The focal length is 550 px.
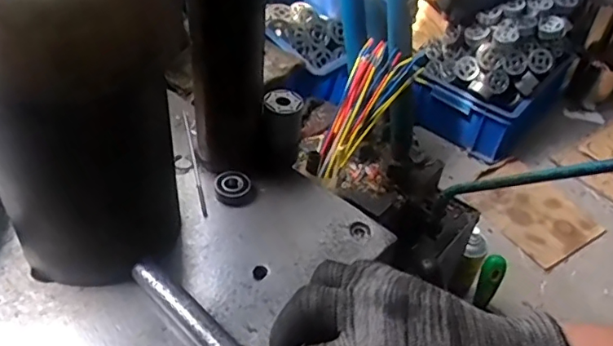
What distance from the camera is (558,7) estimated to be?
1193 mm

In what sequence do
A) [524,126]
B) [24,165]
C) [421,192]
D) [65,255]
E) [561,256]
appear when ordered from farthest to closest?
[524,126]
[561,256]
[421,192]
[65,255]
[24,165]

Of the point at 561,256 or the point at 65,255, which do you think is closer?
the point at 65,255

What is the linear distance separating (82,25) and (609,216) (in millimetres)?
1236

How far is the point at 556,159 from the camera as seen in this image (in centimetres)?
131.9

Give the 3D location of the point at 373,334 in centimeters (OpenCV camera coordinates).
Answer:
(3.4, 8.3, 28.2)

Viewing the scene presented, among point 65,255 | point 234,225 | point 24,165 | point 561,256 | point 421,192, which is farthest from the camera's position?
point 561,256

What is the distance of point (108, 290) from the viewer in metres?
0.437

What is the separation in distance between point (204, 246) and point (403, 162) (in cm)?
28.6

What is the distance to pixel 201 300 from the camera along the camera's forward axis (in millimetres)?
444

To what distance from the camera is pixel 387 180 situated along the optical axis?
679 millimetres

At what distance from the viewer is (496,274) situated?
75.9 cm

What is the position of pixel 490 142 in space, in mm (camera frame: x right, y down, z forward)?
(428, -71, 1284)

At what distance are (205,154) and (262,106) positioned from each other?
0.080 meters

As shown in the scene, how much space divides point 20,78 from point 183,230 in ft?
0.730

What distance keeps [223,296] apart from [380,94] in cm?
28.1

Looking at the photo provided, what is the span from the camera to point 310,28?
1088 mm

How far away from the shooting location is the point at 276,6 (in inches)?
45.90

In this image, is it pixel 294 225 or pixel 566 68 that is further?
pixel 566 68

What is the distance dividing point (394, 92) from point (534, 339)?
351 millimetres

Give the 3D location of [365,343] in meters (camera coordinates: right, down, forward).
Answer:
(0.030, 0.086, 0.280)

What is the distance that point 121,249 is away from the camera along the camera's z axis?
418mm

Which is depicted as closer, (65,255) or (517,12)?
(65,255)
